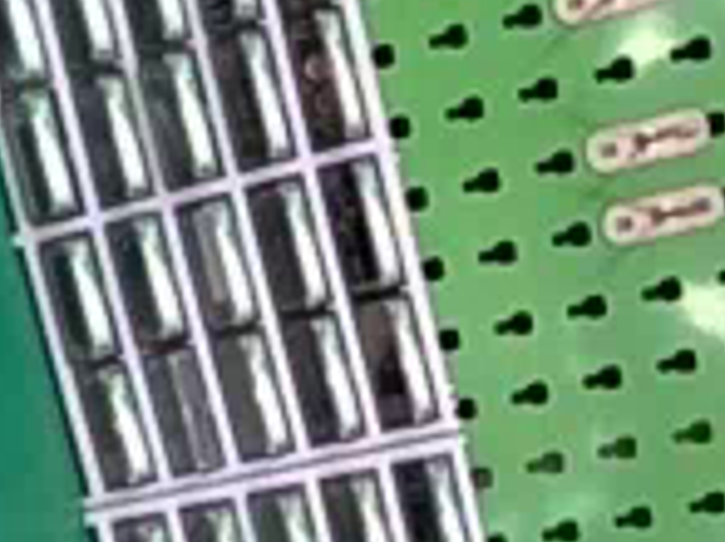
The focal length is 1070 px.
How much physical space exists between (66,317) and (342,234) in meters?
0.17

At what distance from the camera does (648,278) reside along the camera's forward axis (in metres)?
0.74

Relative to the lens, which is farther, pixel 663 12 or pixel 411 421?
pixel 663 12

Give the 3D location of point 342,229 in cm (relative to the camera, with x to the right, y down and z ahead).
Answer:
(-1.3, -2.2, 60.1)

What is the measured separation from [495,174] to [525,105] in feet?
0.16

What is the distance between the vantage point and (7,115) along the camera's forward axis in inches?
23.88

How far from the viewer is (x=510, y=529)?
75.3 centimetres

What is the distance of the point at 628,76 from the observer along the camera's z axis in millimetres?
744

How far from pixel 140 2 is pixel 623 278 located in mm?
367

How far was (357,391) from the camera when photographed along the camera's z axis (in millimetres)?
602

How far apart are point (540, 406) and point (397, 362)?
0.18m

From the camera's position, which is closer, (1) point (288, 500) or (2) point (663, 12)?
(1) point (288, 500)

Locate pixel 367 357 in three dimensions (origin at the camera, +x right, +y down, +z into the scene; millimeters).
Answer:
(1, 49, 602)

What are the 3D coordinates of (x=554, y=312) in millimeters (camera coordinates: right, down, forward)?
(129, 30, 748)

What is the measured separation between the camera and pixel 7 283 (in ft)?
1.92

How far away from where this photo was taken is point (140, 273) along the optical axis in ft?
1.99

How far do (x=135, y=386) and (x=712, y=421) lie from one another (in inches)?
15.48

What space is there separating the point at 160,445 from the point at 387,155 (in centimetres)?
21.1

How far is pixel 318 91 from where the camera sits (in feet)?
1.97

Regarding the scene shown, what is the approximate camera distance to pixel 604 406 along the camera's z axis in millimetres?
747
